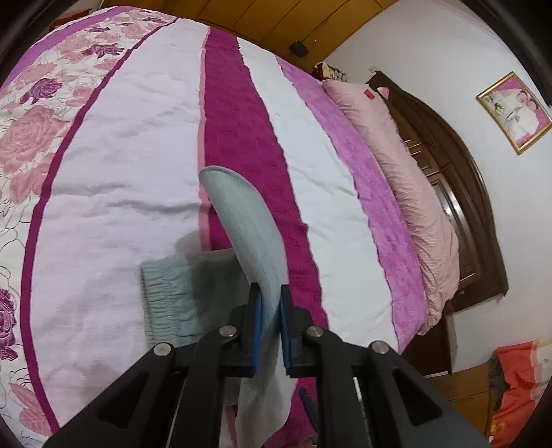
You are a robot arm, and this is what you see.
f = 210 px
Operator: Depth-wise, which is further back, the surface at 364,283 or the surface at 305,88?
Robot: the surface at 305,88
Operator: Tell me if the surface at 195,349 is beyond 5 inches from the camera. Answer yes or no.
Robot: no
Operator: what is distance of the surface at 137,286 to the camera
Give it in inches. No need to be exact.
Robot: 7 inches
